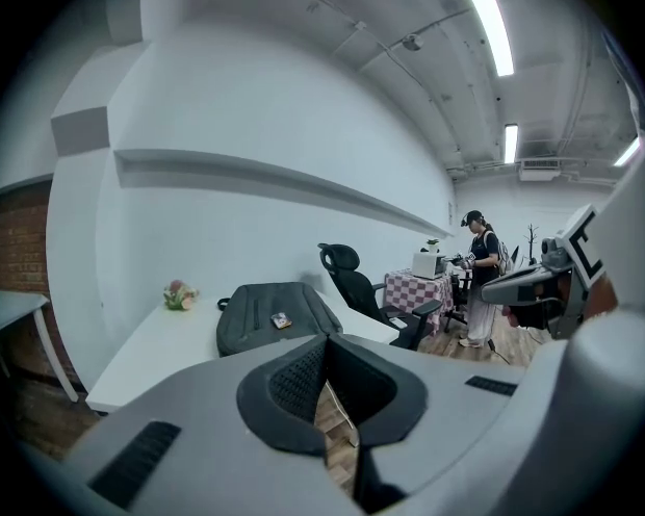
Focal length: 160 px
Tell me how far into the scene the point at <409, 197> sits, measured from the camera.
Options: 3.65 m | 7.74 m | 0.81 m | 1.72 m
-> 1.72 m
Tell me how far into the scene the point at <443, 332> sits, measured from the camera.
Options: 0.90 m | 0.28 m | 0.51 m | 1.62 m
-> 1.62 m
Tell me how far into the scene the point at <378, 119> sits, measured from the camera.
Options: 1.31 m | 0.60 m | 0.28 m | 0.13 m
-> 1.31 m
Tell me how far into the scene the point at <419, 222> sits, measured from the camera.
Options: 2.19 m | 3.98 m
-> 2.19 m
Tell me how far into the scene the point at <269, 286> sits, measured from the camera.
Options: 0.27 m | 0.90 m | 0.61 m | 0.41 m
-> 0.61 m
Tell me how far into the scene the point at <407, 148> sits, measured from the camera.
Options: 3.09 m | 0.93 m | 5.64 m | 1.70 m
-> 1.70 m
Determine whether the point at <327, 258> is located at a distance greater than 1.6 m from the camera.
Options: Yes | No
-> No
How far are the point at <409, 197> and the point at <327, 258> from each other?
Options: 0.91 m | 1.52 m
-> 1.52 m
